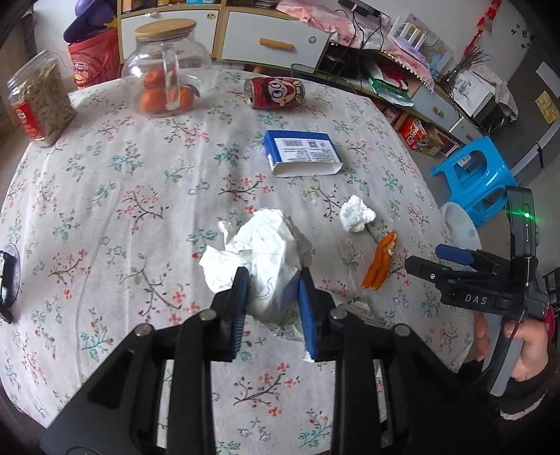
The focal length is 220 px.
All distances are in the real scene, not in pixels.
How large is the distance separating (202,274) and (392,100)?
1.072 meters

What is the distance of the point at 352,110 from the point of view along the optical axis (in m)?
0.382

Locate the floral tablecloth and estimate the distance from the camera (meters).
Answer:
(139, 195), 0.191 meters

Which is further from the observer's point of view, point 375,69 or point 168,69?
point 375,69

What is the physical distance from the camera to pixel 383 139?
0.362 m

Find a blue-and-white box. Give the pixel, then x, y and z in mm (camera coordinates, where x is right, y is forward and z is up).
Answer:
(302, 157), at (35, 240, 72)

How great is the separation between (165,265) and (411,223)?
0.328 metres

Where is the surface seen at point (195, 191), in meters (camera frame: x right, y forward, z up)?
(-0.078, 0.209, 0.029)

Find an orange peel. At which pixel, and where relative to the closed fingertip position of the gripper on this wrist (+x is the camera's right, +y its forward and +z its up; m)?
(379,261), offset (0.120, 0.085, -0.011)

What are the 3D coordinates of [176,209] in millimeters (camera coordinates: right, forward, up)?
(-93, 196, 10)

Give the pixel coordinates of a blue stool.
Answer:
[476, 178]

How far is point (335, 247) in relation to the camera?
227mm

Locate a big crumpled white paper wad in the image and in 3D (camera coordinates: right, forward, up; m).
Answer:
[265, 248], at (-0.003, 0.115, -0.015)

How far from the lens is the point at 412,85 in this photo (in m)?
0.758

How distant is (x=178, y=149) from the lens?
22.8cm

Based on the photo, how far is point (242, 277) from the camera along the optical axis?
10.3 cm

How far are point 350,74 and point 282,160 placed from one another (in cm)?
79.4

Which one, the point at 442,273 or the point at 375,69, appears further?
the point at 375,69

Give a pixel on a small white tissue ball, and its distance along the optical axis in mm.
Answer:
(356,218), 229 mm

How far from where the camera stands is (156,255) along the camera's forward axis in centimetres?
17.1

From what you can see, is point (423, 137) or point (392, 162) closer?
point (392, 162)

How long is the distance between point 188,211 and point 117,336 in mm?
137

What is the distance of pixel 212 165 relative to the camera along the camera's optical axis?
0.750ft
